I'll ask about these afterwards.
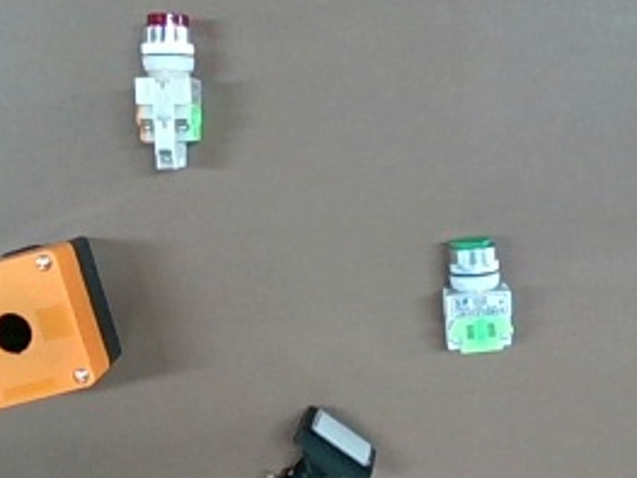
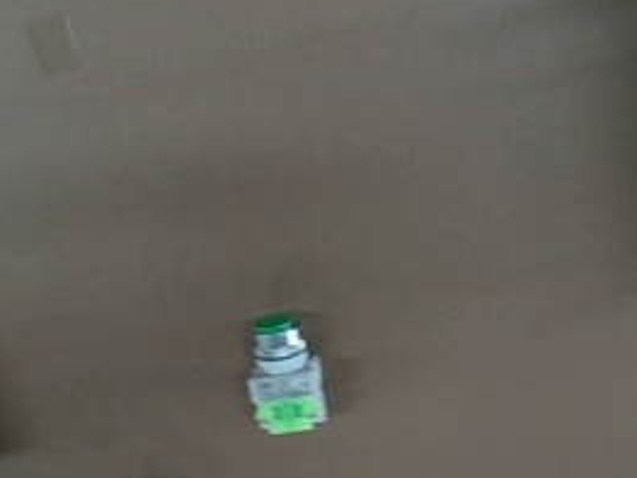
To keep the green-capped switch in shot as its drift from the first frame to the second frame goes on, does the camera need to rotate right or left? left
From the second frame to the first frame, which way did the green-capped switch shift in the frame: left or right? right
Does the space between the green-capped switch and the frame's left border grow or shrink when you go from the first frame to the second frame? shrink
